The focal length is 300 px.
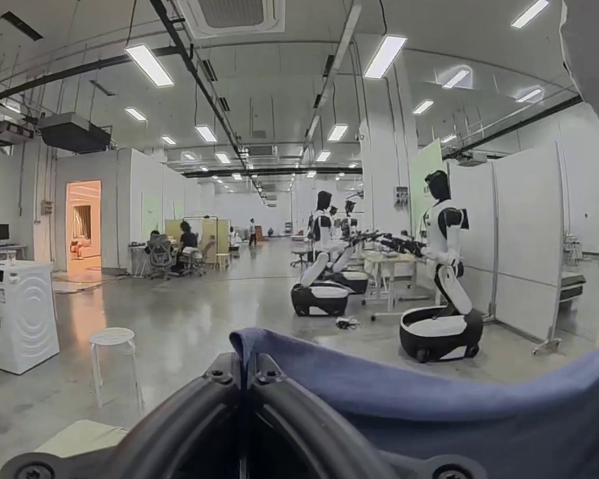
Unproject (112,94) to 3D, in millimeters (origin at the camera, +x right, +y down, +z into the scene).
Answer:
(-5206, -4196, 6777)

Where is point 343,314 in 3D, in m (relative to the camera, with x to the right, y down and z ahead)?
(0.570, 0.946, 3.754)

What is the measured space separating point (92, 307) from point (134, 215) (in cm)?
340.8

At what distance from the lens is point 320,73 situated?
662.3 cm

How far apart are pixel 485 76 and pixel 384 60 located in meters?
5.034

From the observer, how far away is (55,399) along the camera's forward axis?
1350mm

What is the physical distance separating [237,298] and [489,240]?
3.824 meters

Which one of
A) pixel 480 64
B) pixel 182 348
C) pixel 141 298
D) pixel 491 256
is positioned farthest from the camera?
pixel 480 64

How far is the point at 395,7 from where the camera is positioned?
4.605m

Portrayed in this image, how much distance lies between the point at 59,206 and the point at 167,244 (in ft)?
11.209

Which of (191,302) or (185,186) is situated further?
(185,186)

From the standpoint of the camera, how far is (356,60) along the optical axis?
19.711 ft

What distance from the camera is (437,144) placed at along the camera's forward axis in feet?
10.892

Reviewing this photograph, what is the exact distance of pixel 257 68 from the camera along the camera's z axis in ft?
21.275

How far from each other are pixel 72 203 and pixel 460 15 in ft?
33.347

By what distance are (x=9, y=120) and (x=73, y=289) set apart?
14.606 ft

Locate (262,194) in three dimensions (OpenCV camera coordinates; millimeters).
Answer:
(-1006, -1242, 8230)

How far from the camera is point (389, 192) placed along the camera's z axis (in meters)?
6.017

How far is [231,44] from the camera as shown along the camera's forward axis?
580.3cm

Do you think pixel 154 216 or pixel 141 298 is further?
pixel 154 216

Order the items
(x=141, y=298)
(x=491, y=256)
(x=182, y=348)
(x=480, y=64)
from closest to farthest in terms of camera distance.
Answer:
(x=182, y=348)
(x=491, y=256)
(x=141, y=298)
(x=480, y=64)

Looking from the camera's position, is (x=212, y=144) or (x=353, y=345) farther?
(x=212, y=144)

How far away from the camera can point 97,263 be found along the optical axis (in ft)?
21.216
